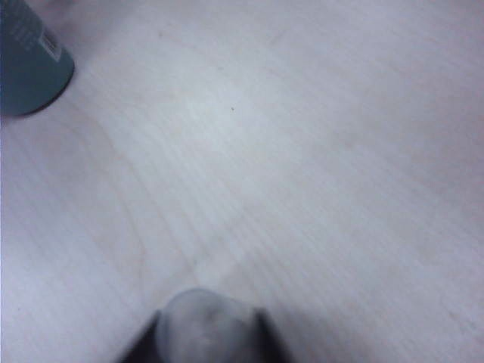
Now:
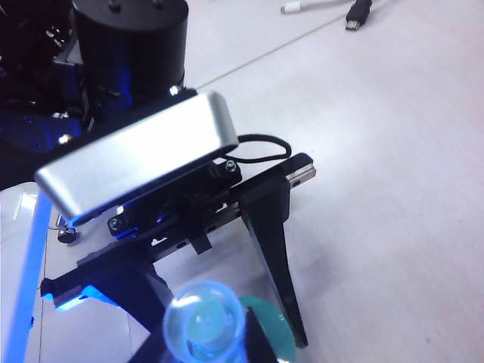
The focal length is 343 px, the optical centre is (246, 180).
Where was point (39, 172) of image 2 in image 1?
moved
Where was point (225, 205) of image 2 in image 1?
moved
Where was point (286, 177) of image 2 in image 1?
moved
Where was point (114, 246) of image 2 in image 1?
moved
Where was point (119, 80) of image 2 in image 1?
moved
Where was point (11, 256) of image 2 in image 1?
out of view
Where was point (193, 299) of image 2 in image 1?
moved
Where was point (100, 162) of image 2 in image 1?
out of view
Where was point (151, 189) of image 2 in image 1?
moved
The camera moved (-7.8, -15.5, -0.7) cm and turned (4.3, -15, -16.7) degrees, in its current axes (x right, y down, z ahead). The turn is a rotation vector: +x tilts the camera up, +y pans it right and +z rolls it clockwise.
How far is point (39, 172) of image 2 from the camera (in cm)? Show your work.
Same point in image 1: it moved, so can't triangulate
Depth by eye ≈ 11.7 cm
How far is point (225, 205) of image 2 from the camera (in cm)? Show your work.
Same point in image 1: it moved, so can't triangulate
Depth by eye ≈ 19.6 cm
